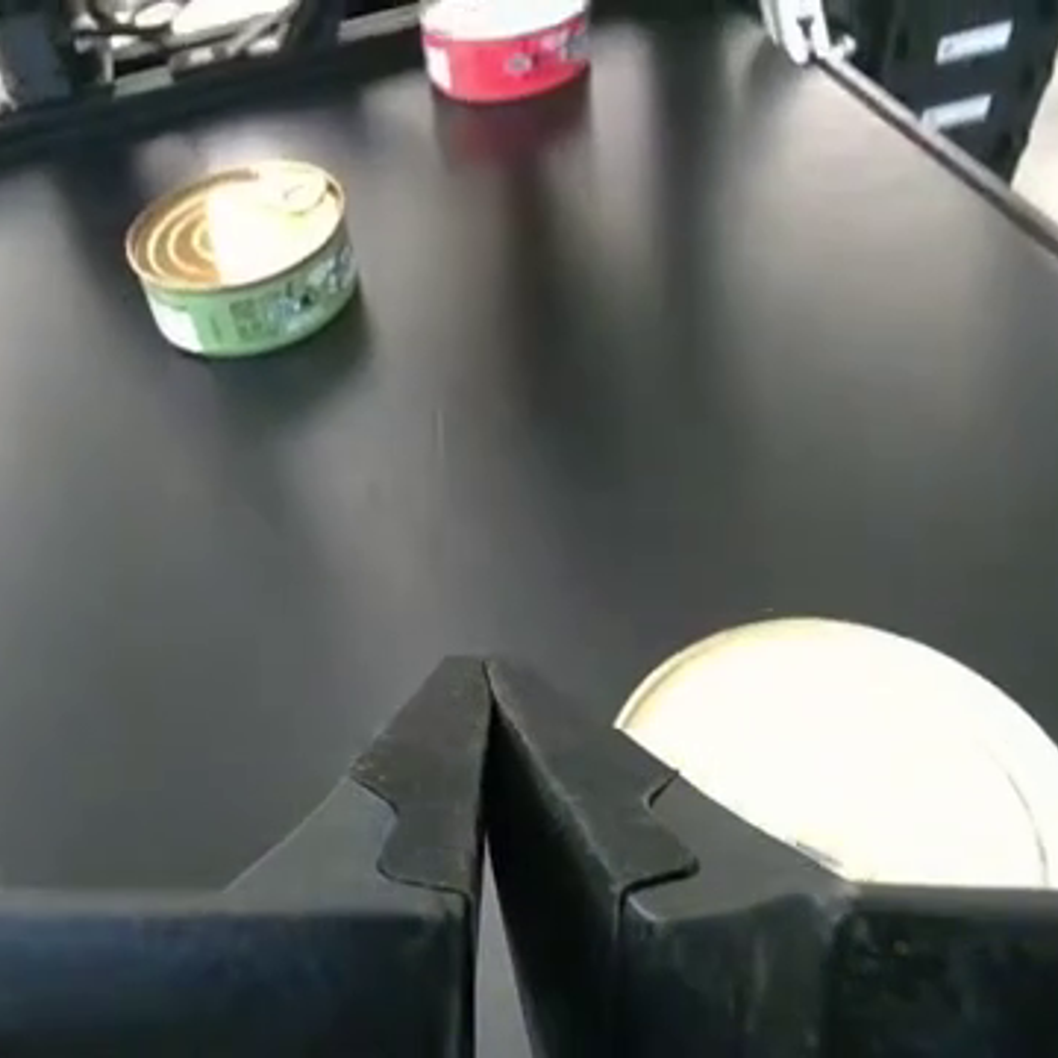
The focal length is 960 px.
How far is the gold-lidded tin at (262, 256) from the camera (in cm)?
35.3
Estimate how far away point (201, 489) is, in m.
0.317
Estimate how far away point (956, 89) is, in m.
0.597
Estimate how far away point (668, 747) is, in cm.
18.5
